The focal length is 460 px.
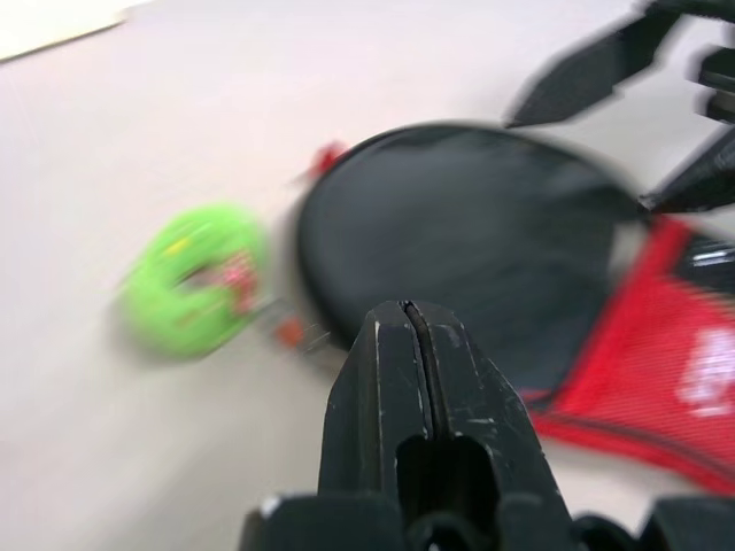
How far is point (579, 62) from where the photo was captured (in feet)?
0.628

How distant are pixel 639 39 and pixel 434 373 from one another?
0.187 m

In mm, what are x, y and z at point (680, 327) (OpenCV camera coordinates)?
(113, 19, 162)

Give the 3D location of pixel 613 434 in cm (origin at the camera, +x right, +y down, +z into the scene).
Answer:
(7.4, 4.8, 13.6)

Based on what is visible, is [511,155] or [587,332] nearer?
[587,332]

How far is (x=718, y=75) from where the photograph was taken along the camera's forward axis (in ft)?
0.501

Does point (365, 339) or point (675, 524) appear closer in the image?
point (675, 524)

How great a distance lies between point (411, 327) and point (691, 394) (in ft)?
0.414

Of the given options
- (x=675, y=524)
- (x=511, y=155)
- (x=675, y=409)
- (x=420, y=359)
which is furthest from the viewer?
(x=511, y=155)

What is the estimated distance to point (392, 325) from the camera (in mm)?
77

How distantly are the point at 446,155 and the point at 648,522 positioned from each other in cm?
19.8

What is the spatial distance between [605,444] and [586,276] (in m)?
0.069

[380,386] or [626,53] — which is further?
[626,53]

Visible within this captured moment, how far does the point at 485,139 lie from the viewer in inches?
9.15

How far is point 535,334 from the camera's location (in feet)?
0.525

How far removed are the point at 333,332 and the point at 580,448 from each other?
9.0cm

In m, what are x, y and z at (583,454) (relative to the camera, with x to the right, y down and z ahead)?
(0.069, 0.057, 0.144)

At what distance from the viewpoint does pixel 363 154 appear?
230 millimetres

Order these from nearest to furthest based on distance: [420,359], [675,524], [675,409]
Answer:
[675,524] → [420,359] → [675,409]

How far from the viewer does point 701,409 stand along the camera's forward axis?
14.5 cm

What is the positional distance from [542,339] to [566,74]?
12.0cm

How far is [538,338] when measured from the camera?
0.159 meters

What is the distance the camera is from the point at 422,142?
234 millimetres
